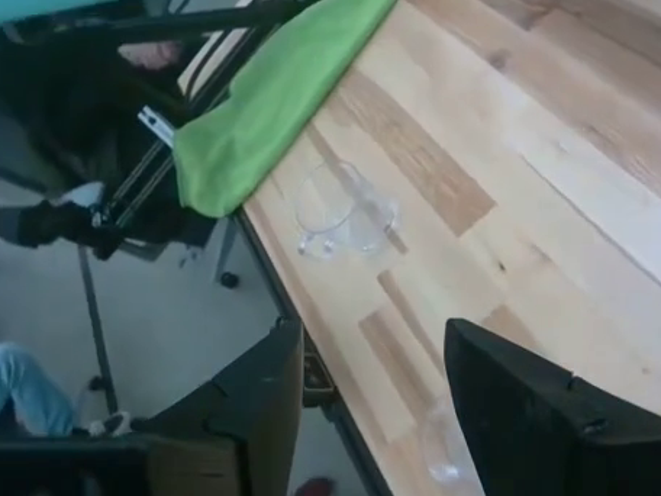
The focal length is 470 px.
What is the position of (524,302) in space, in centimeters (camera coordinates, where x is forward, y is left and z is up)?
(38.9, -16.0, -4.5)

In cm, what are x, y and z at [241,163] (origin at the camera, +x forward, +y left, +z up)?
(63.5, 12.0, 11.4)

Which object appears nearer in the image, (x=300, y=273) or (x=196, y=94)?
(x=300, y=273)

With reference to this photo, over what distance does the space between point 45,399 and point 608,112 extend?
1.833 m

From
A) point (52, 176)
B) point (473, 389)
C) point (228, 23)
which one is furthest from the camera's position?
point (52, 176)

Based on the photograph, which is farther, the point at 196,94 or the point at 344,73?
the point at 196,94

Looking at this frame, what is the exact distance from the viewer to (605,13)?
1.362 feet

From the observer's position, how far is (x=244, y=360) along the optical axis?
0.082 metres

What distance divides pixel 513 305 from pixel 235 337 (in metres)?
1.457

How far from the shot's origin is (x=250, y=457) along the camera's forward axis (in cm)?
6.2

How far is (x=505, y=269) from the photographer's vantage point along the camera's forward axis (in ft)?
1.331

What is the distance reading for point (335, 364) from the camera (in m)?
0.478

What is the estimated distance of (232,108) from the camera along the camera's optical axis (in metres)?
0.664

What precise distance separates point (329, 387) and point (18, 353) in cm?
158.6

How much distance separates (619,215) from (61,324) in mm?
2783

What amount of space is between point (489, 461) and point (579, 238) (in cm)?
34.2

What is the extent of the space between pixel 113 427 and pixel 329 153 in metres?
1.712

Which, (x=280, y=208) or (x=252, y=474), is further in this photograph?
(x=280, y=208)

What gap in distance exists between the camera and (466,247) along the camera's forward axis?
1.415 feet

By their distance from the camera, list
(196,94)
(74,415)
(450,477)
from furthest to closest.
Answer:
(74,415)
(196,94)
(450,477)

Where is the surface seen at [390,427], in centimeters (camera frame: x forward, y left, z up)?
(42.6, -5.5, -16.3)

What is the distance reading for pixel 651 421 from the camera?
60mm

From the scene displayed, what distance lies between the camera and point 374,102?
1.786ft
